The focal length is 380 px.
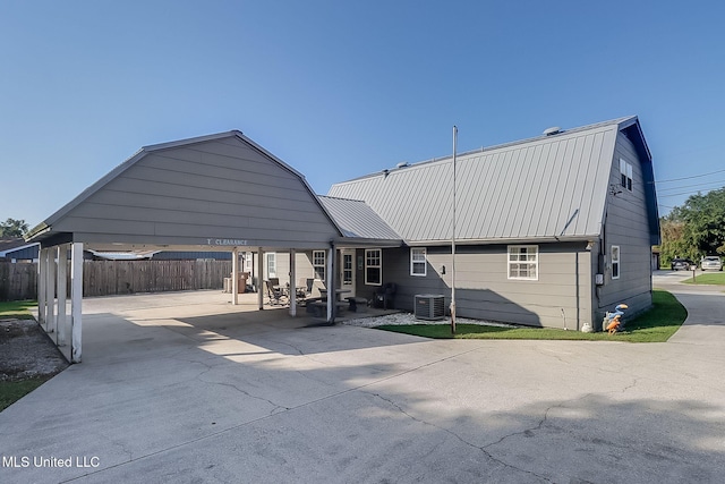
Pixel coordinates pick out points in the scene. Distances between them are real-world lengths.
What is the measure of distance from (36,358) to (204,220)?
14.0 ft

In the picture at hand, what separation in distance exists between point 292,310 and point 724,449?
11.3m

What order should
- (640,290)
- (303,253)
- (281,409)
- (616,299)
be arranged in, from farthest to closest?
(303,253) > (640,290) > (616,299) > (281,409)

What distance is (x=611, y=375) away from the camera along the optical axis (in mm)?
6379

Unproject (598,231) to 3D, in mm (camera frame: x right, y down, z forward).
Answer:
(6012, -260, 9562)

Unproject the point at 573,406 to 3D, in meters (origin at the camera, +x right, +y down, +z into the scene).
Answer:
(2.82, 2.19, 5.01)

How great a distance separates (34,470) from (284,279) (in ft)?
52.0

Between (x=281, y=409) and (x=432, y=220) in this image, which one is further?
(x=432, y=220)

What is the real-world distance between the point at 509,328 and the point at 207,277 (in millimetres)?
19893

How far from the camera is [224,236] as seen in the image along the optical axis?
29.4 ft

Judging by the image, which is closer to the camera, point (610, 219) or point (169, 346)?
point (169, 346)

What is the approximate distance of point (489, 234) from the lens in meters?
11.7

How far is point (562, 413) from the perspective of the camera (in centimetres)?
477

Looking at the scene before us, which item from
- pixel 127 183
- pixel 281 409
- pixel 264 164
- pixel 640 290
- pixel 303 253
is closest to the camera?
pixel 281 409

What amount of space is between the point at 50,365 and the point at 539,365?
365 inches

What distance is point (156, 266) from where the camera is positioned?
2258 cm

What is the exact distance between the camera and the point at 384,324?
37.7 feet

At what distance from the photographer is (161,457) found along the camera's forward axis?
366cm

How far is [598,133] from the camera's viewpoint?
37.8 ft

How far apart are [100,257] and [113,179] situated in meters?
22.9

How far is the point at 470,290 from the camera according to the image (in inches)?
488

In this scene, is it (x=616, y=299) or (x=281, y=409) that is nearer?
(x=281, y=409)

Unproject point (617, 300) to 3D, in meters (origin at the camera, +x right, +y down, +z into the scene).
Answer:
(8.11, 1.87, 11.92)
